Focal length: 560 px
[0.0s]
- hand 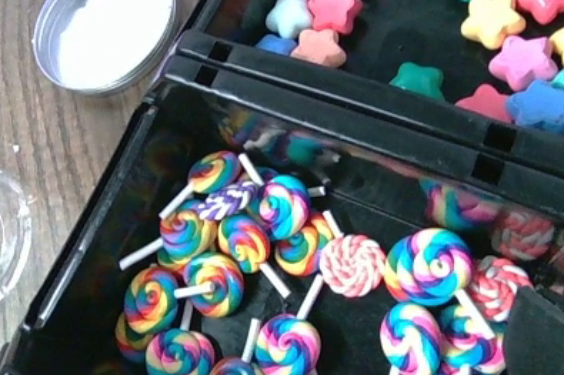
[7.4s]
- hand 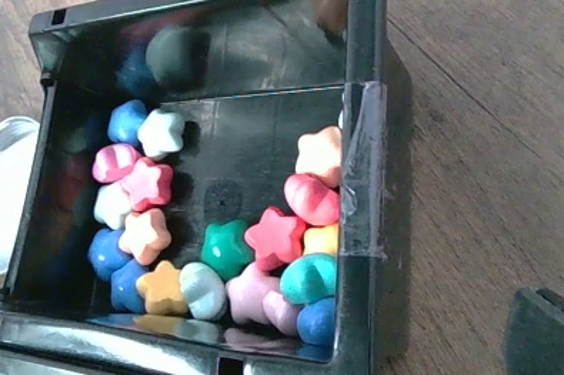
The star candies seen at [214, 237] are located 0.13 m from the end effector's fingertips.
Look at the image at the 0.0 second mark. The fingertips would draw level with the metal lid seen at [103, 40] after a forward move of 0.23 m.
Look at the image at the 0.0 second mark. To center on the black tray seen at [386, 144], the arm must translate right.
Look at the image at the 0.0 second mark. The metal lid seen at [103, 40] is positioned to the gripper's left.
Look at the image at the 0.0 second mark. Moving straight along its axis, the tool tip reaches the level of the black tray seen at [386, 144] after 0.07 m.
